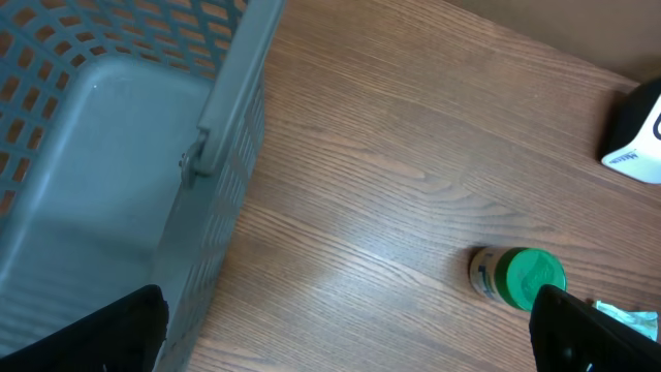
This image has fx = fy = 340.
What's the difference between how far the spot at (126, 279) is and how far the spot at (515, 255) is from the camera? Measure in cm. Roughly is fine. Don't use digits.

nine centimetres

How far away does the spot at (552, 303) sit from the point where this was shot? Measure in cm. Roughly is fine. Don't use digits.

eight centimetres

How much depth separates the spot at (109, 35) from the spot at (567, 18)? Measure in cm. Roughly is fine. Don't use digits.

seven centimetres

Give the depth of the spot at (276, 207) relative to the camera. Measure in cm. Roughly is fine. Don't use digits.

forty-two centimetres

